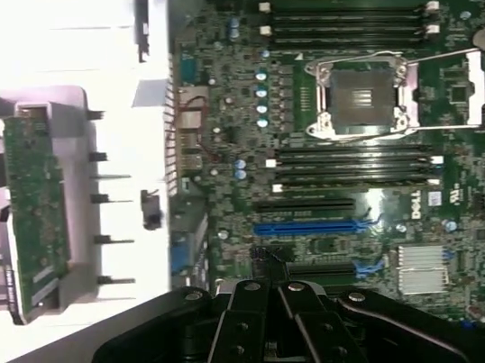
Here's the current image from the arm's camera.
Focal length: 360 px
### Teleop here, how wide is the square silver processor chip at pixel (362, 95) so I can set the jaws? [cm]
Around 5.9 centimeters.

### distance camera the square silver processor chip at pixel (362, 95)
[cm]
Around 32.0 centimeters.

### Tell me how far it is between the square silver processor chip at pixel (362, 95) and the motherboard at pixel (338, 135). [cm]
Around 4.3 centimeters.

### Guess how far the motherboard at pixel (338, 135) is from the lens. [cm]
Around 32.1 centimeters.

